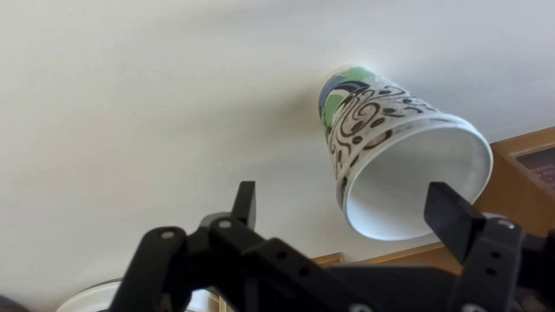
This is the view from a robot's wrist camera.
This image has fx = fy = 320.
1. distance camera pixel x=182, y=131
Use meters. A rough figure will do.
~0.27 m.
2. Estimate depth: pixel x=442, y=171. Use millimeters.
~205 mm.
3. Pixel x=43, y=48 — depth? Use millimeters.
~218 mm.
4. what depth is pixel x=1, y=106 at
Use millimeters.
~238 mm.
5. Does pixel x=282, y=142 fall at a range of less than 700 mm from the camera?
Yes.
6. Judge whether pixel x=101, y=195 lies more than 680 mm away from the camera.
No.
